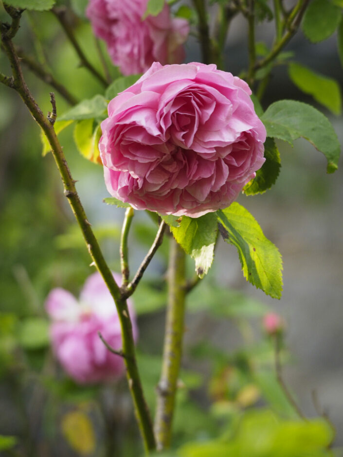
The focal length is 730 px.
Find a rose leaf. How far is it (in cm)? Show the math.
Position in the image: (252, 249)
Edge pixels: (228, 207), (279, 297)
Size in pixels = √((279 − 228)² + (297 − 207)²) = 103 px
Real size ≈ 5.5 cm
Depth = focal length × real size ÷ size in pixels = 730 × 5.5 ÷ 103 = 39.0 cm
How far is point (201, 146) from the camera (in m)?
0.349
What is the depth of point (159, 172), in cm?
35.8
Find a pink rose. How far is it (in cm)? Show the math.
Position in the image: (181, 141)
Edge pixels: (105, 171), (254, 110)
Size in pixels = √((254 − 105)² + (171 − 110)²) = 161 px
Real size ≈ 7.7 cm
Depth = focal length × real size ÷ size in pixels = 730 × 7.7 ÷ 161 = 34.9 cm
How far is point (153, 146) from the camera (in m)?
0.354
